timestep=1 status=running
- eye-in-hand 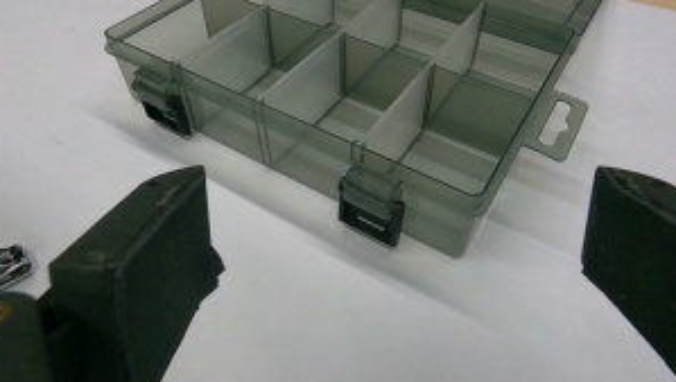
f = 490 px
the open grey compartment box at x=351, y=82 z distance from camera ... 10 inches
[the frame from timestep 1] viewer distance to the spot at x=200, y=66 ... 9 inches
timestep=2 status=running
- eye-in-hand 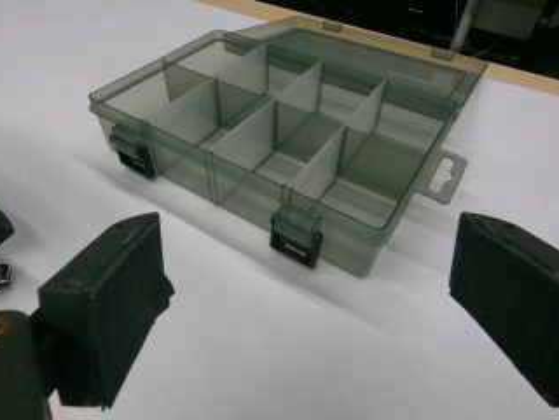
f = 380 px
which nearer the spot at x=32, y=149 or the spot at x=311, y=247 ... the spot at x=311, y=247
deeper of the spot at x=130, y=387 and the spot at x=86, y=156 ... the spot at x=86, y=156
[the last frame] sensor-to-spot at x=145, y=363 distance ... 6 inches
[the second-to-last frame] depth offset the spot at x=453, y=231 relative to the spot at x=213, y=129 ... -2 inches
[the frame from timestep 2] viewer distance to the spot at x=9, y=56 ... 14 inches
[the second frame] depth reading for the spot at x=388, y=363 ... 7 inches
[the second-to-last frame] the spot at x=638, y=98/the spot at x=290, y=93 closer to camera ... the spot at x=290, y=93
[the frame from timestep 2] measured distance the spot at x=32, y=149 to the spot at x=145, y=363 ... 7 inches
